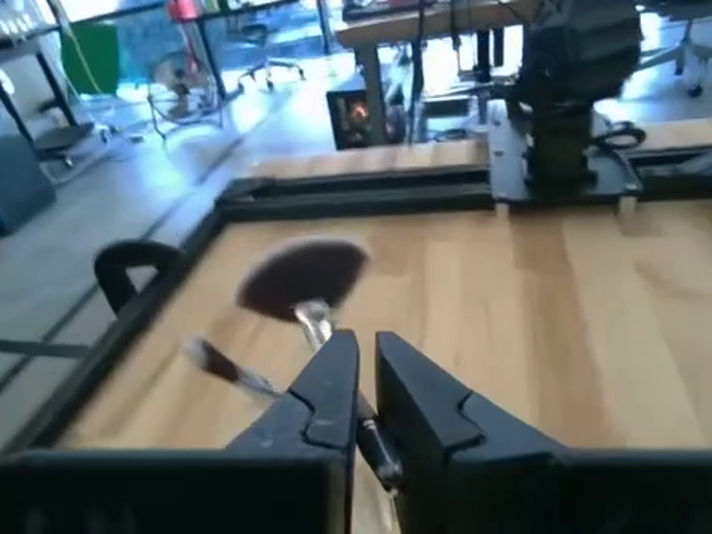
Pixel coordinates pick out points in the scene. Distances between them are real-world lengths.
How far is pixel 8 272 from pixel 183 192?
105.8 cm

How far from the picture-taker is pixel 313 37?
425.0 cm

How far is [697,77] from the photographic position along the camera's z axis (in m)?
2.862

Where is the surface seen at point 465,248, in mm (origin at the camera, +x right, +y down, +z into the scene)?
(98, -17, 443)

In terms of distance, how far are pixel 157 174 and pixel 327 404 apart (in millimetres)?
3560

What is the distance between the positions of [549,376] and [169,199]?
9.500 ft

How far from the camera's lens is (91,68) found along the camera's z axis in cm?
401.6

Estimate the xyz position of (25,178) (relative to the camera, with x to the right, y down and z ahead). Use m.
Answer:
(-2.167, -0.581, 2.996)

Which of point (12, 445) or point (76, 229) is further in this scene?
point (76, 229)

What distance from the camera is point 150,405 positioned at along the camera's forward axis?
0.345 m

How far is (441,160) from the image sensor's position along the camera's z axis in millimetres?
590

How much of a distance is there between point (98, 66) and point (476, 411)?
16.034ft

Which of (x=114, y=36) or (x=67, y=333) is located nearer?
(x=67, y=333)

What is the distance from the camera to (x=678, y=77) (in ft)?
9.569

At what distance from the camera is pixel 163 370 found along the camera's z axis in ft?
1.225

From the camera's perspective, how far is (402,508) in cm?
8.1

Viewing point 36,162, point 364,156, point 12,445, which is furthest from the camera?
point 36,162
